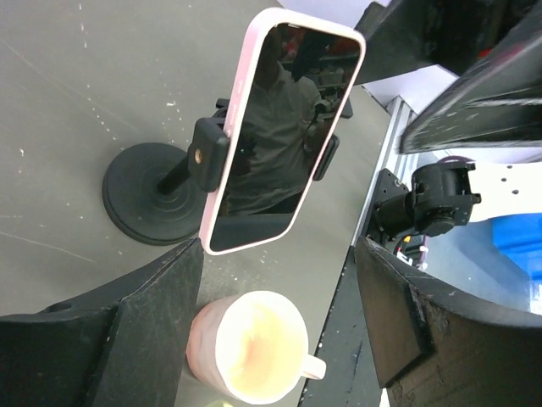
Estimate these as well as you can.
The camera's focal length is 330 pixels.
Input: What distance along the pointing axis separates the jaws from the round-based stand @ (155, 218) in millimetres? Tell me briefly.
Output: The round-based stand: 120 millimetres.
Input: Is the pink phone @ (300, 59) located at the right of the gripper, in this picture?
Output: Yep.
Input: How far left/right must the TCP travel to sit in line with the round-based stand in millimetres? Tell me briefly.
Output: About 123 millimetres to the left, I think.
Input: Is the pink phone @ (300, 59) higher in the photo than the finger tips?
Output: Yep.
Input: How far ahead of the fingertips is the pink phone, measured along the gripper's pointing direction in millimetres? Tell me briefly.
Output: Approximately 74 millimetres.
